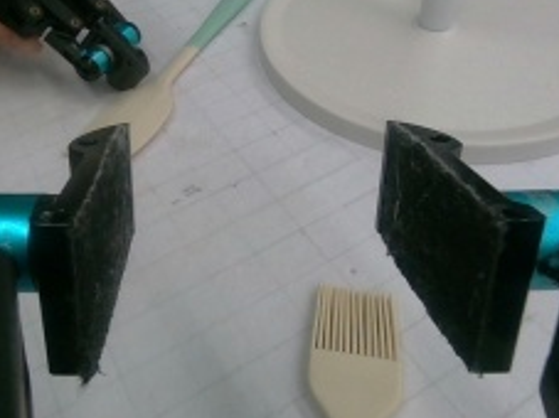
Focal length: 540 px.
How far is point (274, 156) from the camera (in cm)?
26.9
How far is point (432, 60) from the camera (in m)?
0.293
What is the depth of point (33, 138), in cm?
29.7
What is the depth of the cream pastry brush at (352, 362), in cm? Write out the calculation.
Physical size ≈ 3.1 cm
Opposite edges: (309, 362), (400, 362)
Size in pixels = 400 - 309 = 91 px
Depth = focal length × physical size / size in pixels = 540 × 3.1 / 91 = 18.4 cm
